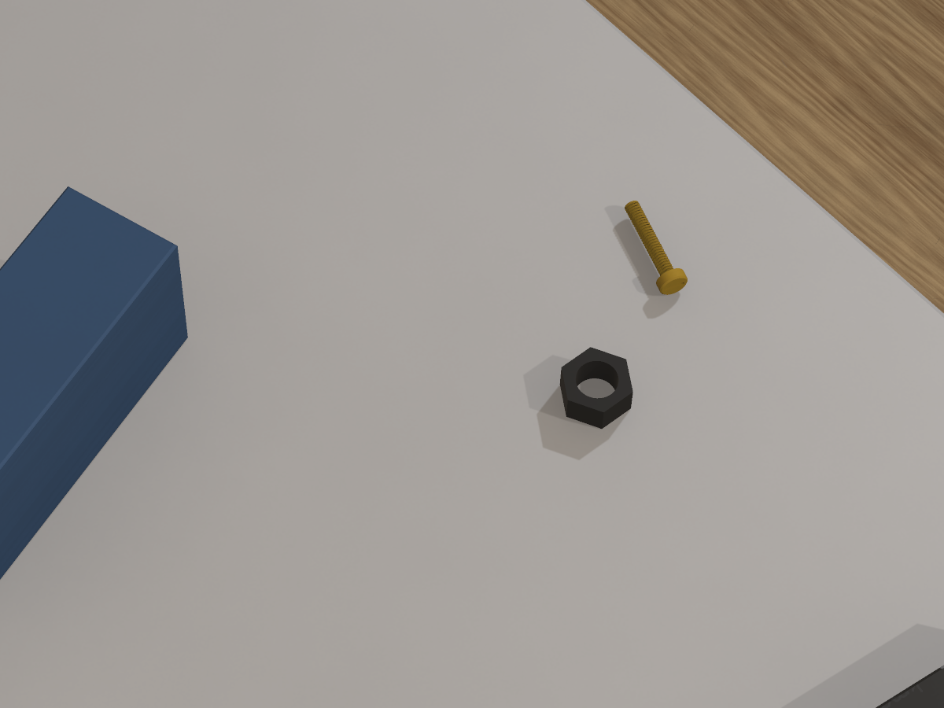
<question>Please give distance of the nut @ (599, 370) from the bolt @ (656, 252). (Unit: cm) A rough figure will do.</question>
<answer>approx. 4cm</answer>
